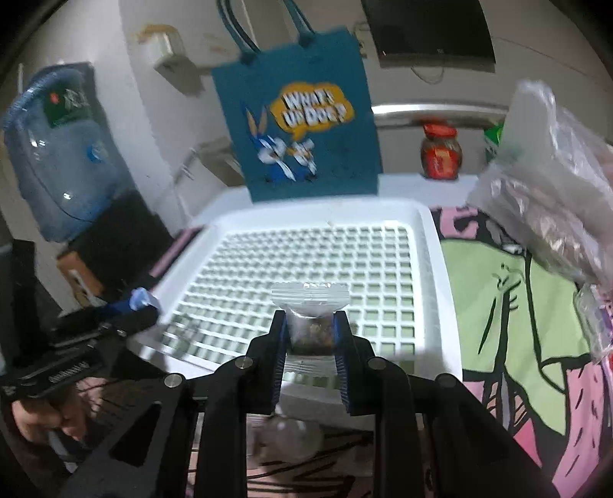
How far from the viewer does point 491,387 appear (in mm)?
118

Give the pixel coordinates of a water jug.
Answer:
(58, 153)

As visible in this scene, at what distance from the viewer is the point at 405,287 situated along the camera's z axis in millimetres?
209

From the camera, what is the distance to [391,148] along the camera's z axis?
0.459 m

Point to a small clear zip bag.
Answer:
(310, 310)

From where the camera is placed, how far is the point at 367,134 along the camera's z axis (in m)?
0.334

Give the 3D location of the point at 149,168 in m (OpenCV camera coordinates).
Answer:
(-0.381, -0.213, 0.444)

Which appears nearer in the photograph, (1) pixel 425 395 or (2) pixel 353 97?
(1) pixel 425 395

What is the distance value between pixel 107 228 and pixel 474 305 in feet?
2.063

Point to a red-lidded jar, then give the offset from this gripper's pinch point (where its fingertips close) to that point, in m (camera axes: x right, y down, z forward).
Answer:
(441, 151), offset (0.234, -0.222, 0.209)

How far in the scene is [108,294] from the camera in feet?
1.186

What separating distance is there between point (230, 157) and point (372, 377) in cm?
57.5

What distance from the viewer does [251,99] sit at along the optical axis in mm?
345

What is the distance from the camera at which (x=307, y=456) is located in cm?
12.2

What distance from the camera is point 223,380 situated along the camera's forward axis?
6.5cm

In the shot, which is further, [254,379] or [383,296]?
[383,296]

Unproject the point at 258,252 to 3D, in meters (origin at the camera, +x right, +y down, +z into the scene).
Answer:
(-0.065, -0.006, 0.305)

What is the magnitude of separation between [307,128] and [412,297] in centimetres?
32.1

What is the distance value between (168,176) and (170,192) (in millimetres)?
43

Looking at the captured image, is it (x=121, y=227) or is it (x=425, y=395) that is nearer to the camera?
(x=425, y=395)
